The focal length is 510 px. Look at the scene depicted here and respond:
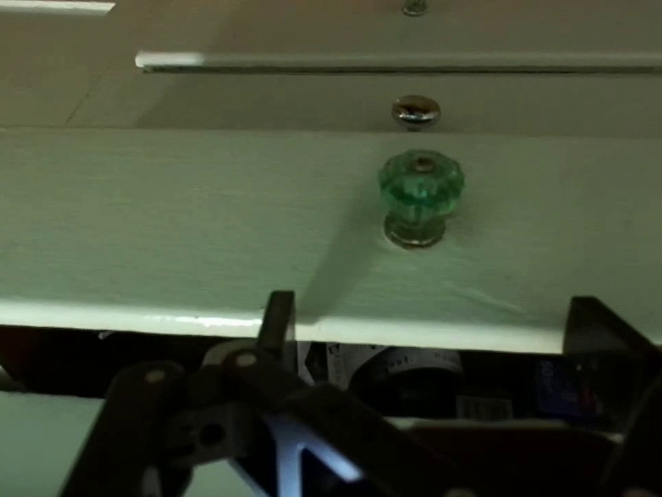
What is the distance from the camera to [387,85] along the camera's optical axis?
0.39 metres

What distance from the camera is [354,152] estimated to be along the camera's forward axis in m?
0.23

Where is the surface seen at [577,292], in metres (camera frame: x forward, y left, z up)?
(0.174, -0.085, -0.015)

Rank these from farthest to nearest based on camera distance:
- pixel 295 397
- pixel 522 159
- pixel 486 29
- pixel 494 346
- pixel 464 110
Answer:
pixel 486 29 → pixel 464 110 → pixel 522 159 → pixel 494 346 → pixel 295 397

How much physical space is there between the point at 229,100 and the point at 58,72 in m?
0.16

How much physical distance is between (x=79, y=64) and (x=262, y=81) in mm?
170

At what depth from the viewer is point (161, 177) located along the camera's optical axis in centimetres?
22.3

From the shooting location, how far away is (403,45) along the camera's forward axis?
413mm

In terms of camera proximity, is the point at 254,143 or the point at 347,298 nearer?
the point at 347,298

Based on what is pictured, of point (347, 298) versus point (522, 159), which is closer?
point (347, 298)

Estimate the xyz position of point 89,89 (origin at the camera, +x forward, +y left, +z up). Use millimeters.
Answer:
(409, 195, 128)

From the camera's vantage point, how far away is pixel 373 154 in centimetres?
22.7

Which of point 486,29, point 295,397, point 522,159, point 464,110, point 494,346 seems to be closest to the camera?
point 295,397

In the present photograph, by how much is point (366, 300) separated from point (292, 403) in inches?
3.42

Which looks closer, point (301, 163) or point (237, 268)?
point (237, 268)

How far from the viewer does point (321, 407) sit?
0.09 metres

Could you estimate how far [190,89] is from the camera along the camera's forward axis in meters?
0.40

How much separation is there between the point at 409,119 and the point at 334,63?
12.2cm

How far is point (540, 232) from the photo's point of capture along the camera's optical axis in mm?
193

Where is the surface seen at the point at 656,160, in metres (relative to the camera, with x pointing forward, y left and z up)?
(0.218, -0.141, 0.038)

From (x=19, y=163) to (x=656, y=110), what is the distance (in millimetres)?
395

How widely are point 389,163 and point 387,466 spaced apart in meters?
0.13

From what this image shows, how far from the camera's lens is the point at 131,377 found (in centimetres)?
10.5
